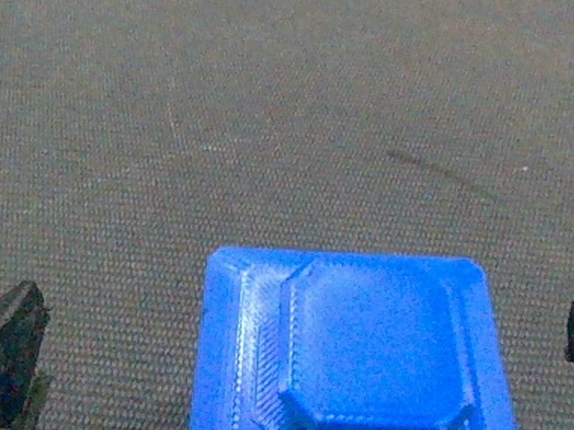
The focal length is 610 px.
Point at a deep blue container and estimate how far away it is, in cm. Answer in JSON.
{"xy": [352, 402], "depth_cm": 6.8}
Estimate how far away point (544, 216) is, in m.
0.20
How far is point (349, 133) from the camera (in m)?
0.22
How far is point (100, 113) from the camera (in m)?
0.22
